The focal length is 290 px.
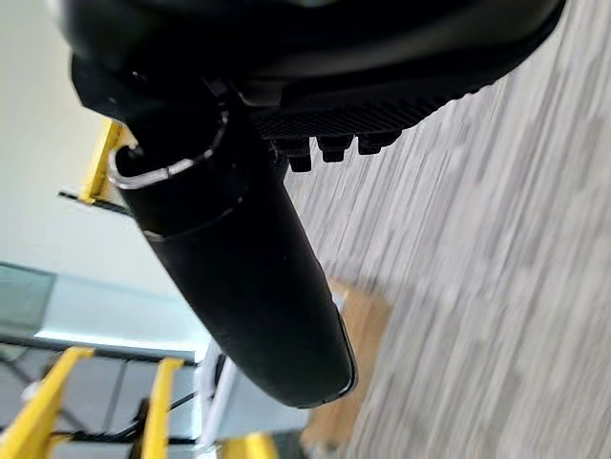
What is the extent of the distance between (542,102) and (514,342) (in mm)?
568

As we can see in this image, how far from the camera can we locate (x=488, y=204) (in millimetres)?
737

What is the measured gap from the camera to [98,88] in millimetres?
50

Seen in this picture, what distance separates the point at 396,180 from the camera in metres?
1.10

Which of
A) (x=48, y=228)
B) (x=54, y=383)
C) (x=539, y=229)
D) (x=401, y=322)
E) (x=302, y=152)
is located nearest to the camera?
(x=302, y=152)

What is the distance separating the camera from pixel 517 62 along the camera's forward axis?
5.4 centimetres

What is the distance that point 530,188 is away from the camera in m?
0.66

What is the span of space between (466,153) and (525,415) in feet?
2.18

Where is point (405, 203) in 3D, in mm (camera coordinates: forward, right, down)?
(1017, 358, -122)

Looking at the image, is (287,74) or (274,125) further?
(274,125)

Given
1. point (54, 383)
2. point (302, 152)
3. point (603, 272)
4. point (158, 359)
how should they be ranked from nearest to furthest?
point (302, 152) < point (603, 272) < point (54, 383) < point (158, 359)

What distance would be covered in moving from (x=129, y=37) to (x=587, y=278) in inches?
28.81

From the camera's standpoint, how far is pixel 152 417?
98.8 cm

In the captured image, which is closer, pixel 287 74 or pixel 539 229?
pixel 287 74

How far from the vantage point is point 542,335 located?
554 mm

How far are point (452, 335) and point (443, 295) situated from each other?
106 millimetres

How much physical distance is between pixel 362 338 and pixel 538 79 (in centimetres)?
83.4

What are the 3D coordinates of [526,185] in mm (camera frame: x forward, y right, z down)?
(665, 517, -121)

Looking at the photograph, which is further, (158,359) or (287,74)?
(158,359)

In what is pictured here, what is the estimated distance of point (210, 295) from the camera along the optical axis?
0.06 meters

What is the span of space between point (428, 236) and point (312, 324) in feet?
2.93

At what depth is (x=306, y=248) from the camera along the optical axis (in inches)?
2.69

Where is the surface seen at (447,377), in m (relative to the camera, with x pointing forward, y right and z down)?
(0.695, 0.348, 0.341)
